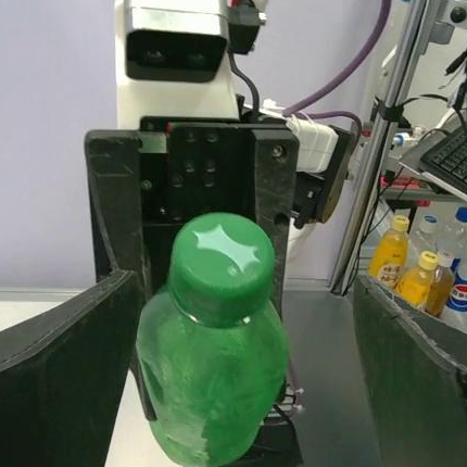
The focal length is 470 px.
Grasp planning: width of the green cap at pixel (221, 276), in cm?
2.9 cm
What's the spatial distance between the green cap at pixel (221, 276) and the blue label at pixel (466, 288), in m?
0.851 m
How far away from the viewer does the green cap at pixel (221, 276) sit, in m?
0.129 m
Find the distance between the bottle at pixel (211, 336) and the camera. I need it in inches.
5.7 in
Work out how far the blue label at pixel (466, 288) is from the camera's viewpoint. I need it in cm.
87.6 cm
